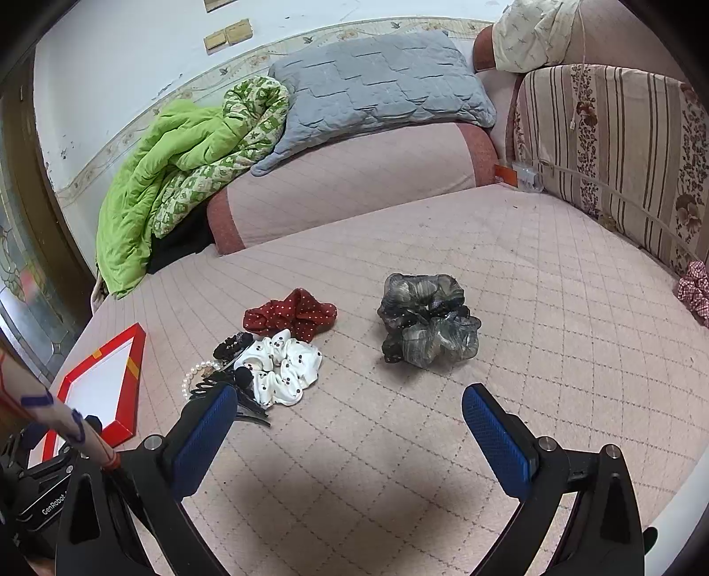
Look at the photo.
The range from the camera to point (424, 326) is two hundred twenty-two millimetres.
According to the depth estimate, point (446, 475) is one hundred fifty-nine millimetres from the camera.
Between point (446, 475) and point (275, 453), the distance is one hundred forty-one millimetres.
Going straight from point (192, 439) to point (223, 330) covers three hundred forty-one millimetres.
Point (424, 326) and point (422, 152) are five hundred forty-two millimetres apart.
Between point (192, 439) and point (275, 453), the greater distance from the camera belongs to point (275, 453).
